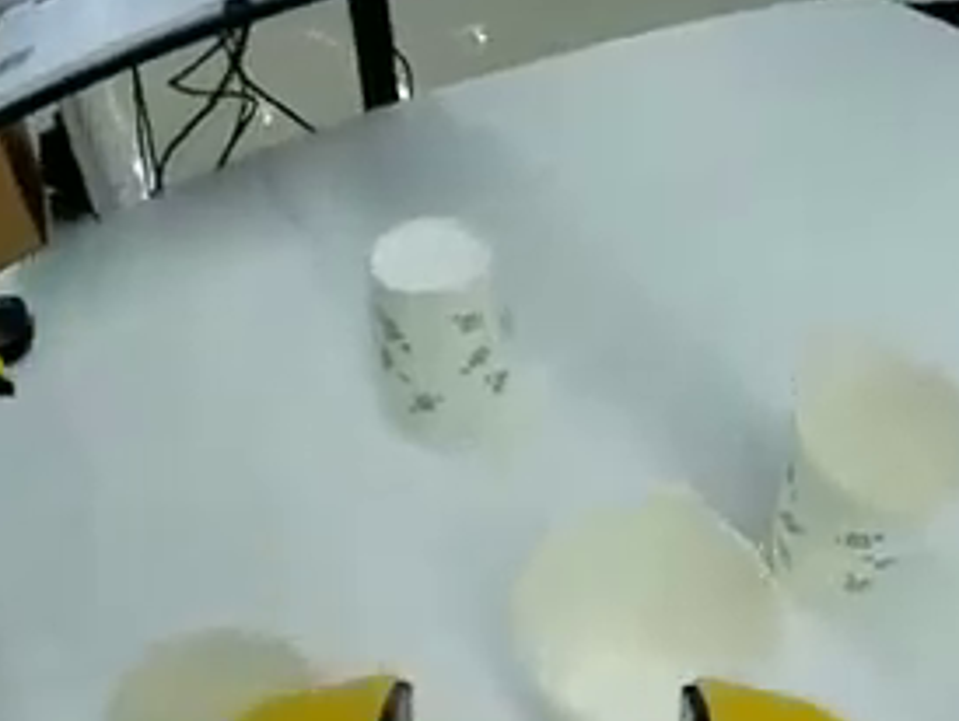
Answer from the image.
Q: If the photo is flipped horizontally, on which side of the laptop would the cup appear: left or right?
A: left
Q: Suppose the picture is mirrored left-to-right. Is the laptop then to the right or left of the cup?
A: right
